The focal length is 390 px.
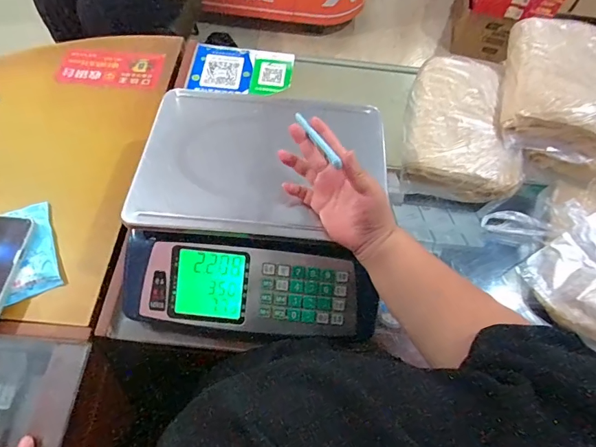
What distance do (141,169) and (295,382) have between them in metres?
0.350

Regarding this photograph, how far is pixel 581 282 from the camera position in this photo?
0.572 m

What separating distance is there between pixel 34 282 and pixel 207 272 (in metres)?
0.260

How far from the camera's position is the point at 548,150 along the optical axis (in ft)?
2.201

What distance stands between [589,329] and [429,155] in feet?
1.146

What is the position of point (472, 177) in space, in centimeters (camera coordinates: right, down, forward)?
(28.9, -7.7, 64.3)

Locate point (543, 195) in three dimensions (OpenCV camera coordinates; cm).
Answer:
(43.6, -4.9, 68.9)

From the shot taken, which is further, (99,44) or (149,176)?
(99,44)

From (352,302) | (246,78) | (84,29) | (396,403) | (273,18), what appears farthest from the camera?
(273,18)

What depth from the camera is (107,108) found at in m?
0.736

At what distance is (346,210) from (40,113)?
2.063 feet

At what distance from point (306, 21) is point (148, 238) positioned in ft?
6.121

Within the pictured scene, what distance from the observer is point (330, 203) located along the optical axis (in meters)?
0.484

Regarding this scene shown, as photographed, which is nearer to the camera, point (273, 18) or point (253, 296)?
point (253, 296)

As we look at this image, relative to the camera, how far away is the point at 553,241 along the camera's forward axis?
624 mm

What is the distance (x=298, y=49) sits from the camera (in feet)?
6.867

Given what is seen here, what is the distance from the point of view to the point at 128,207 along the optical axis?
0.506 meters

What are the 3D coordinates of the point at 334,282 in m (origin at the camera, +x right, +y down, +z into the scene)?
(0.049, 0.079, 0.521)

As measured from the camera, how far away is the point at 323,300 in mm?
521

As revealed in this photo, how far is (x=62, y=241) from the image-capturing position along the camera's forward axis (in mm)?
614

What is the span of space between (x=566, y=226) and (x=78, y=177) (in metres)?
0.817

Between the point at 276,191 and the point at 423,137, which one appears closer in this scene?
the point at 276,191

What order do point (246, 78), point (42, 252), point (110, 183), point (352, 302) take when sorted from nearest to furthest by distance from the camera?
point (352, 302)
point (42, 252)
point (110, 183)
point (246, 78)
